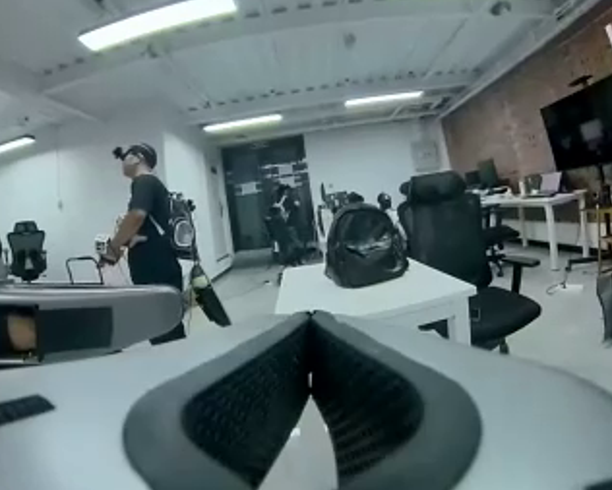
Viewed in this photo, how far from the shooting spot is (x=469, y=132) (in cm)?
459.6

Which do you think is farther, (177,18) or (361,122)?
(361,122)

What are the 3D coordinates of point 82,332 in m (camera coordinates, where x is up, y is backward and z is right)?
(-0.044, -0.116, -0.099)

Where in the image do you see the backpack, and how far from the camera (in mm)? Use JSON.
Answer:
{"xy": [368, 245], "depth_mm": 1104}

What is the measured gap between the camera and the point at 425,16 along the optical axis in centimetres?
206.3

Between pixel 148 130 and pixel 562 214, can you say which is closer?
pixel 562 214

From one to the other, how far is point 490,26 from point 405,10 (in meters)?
1.429

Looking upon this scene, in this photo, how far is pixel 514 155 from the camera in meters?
3.603

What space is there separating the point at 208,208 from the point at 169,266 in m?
3.321

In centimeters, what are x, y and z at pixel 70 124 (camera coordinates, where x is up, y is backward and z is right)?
(164.5, -354.6, -366.8)

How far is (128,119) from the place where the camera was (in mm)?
3526

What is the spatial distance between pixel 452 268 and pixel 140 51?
3.186 m

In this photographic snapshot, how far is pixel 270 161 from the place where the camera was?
517.4 cm

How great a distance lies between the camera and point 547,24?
2111 millimetres

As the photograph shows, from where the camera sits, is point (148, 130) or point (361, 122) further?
point (361, 122)

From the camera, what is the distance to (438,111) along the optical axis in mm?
4796

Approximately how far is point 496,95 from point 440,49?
4.185 feet

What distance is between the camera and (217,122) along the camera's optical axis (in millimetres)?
3978
